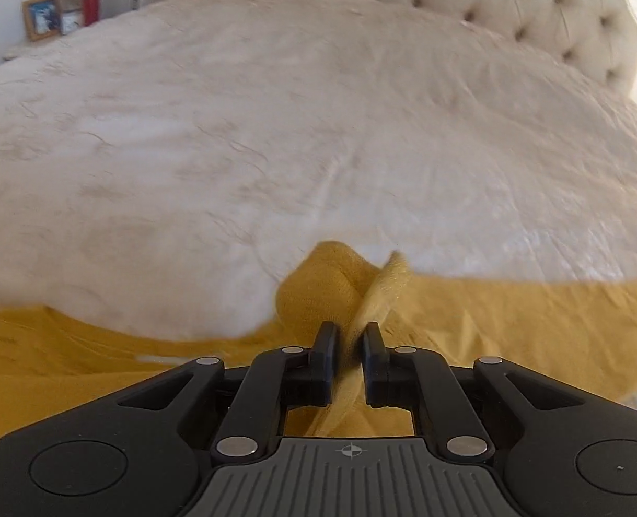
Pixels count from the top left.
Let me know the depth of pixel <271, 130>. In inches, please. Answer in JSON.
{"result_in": 15.7}
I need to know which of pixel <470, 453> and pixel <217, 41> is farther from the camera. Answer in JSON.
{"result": "pixel <217, 41>"}
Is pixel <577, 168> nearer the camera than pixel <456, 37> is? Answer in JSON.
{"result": true}
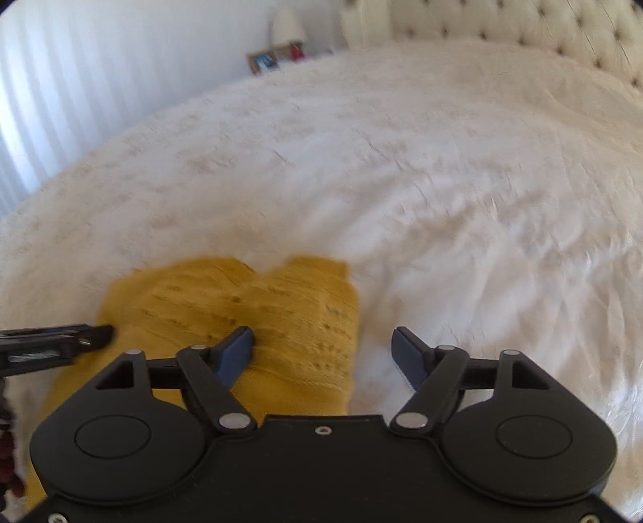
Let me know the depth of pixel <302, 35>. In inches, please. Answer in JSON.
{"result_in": 45.1}
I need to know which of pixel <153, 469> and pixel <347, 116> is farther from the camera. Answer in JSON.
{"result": "pixel <347, 116>"}
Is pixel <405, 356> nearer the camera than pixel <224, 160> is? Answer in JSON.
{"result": true}
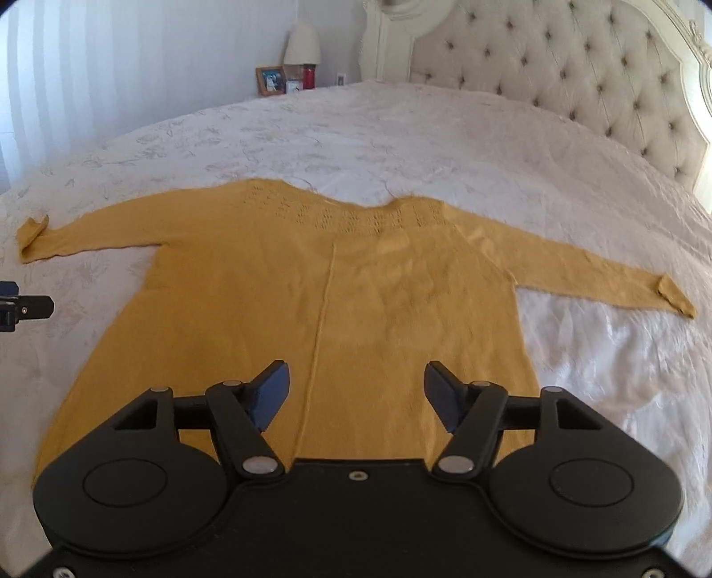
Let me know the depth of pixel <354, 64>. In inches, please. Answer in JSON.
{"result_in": 52.5}
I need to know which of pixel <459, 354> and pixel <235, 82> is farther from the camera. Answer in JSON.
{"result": "pixel <235, 82>"}
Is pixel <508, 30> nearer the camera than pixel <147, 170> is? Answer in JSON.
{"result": false}
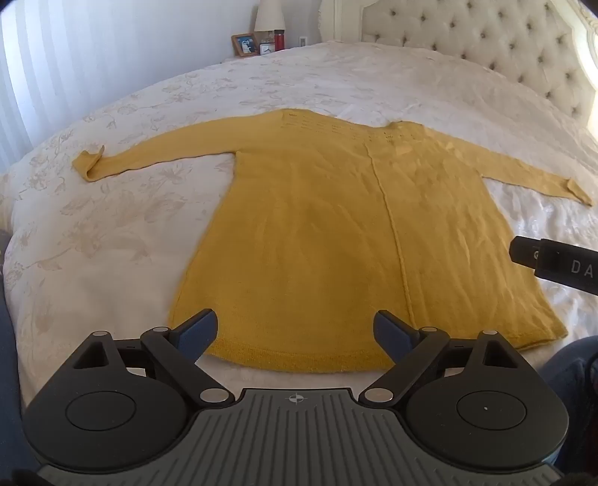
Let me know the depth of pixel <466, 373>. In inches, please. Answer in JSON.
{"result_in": 2.4}
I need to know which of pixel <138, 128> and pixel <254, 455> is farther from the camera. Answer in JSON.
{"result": "pixel <138, 128>"}
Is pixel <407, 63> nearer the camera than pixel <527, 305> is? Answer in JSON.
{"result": false}
